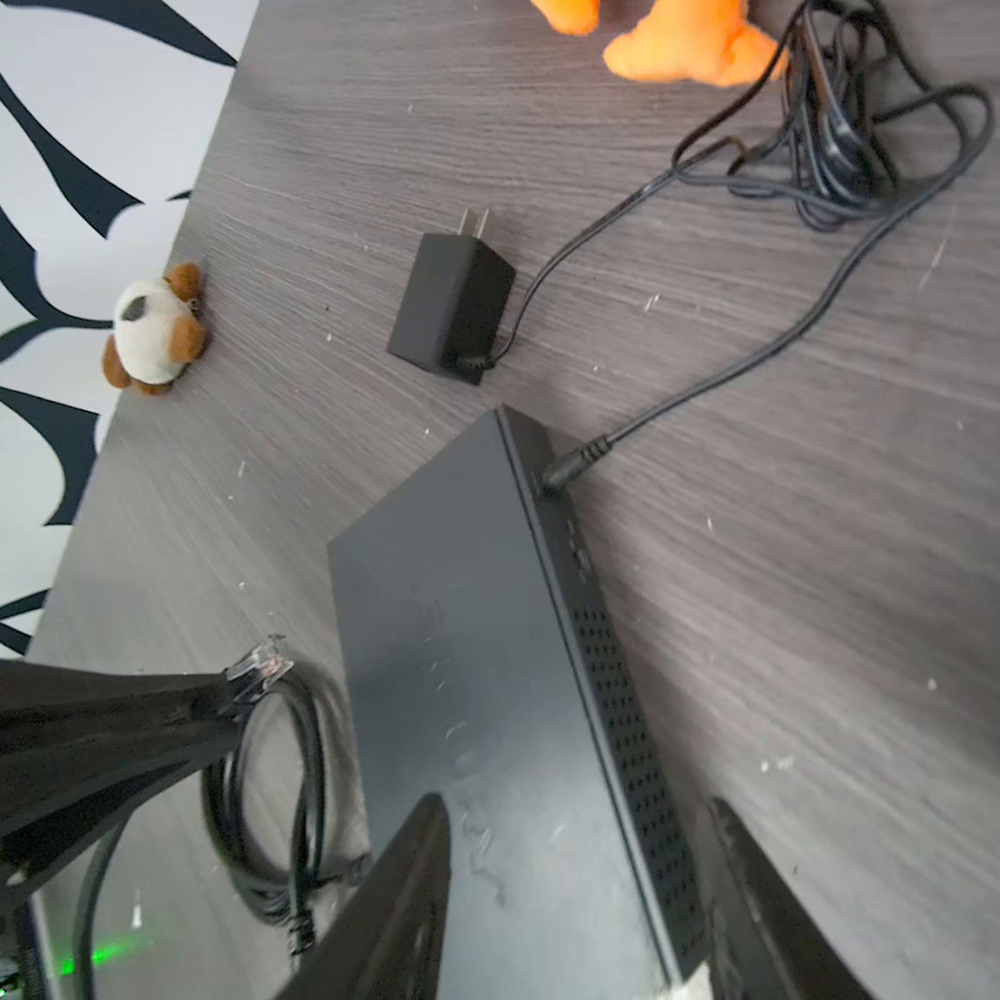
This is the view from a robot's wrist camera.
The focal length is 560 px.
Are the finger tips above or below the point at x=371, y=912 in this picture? In the picture, the finger tips are above the point at x=371, y=912.
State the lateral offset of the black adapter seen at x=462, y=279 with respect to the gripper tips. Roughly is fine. Close to 42 mm left.
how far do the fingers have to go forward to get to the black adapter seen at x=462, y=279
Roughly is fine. Roughly 168 mm ahead of the tips.
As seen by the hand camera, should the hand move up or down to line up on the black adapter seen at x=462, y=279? Up, toward the black adapter seen at x=462, y=279.
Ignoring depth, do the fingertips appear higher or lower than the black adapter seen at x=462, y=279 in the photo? In the photo, the fingertips appear lower than the black adapter seen at x=462, y=279.
